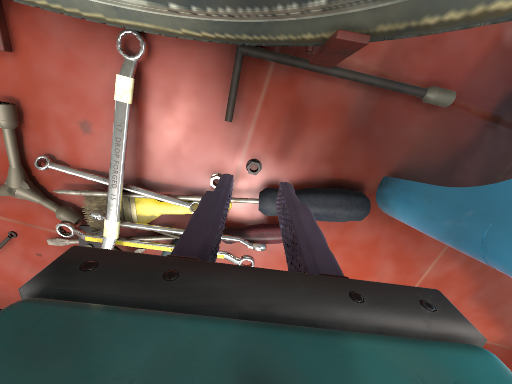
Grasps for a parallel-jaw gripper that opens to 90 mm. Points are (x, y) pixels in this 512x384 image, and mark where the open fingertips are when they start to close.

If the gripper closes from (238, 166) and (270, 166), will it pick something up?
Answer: Yes

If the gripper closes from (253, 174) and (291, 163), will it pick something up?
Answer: No

